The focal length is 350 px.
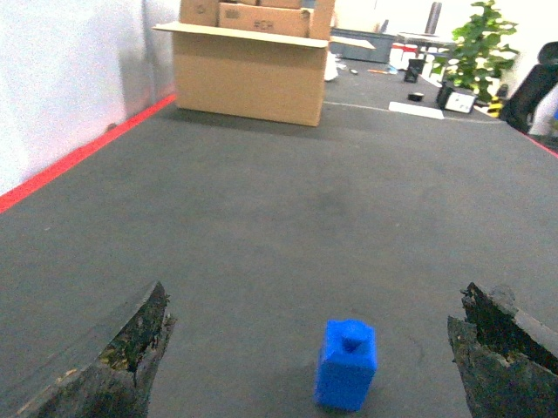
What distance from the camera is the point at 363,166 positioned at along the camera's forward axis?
88.3 centimetres

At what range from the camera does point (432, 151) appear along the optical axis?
3.388 feet

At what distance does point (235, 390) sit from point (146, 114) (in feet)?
3.13

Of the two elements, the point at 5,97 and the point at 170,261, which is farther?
the point at 5,97

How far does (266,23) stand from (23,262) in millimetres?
867

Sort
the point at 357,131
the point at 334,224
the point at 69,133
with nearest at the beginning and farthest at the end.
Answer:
1. the point at 334,224
2. the point at 69,133
3. the point at 357,131

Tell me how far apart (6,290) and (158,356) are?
46.0cm

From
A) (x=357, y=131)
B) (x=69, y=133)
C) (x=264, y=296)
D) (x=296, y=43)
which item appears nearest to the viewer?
(x=264, y=296)

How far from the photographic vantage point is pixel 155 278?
470 mm

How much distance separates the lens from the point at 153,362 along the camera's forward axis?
87 millimetres

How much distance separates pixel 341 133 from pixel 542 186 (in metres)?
0.55

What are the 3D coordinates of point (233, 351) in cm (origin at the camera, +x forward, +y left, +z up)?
(38.3, 5.9, -14.5)

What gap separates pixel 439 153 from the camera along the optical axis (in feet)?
3.39

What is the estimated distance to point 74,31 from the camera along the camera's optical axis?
0.75 metres

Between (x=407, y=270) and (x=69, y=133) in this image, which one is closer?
(x=407, y=270)

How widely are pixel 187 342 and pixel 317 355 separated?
0.474 feet

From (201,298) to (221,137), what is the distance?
0.61 metres

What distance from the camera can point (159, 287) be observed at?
0.10 metres

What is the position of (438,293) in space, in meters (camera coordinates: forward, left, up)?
(0.496, -0.212, -0.107)

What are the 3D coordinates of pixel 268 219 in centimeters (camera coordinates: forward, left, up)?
(62.6, 3.3, -0.2)

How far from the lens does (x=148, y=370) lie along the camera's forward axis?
0.276 feet

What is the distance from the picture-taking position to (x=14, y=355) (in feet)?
1.17

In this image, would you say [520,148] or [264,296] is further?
[520,148]
